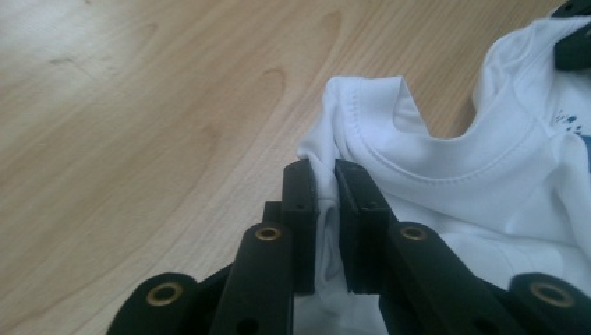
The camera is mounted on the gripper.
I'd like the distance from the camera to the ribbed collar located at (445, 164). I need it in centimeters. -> Roughly 9.4 cm.
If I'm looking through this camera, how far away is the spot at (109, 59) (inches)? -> Maybe 5.3 in.
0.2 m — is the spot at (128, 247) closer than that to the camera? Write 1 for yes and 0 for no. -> 1
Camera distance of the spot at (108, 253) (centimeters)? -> Around 10.3 cm.
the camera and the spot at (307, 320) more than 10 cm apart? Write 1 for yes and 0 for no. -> 0
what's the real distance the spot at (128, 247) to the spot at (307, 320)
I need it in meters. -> That's roughly 0.066 m.
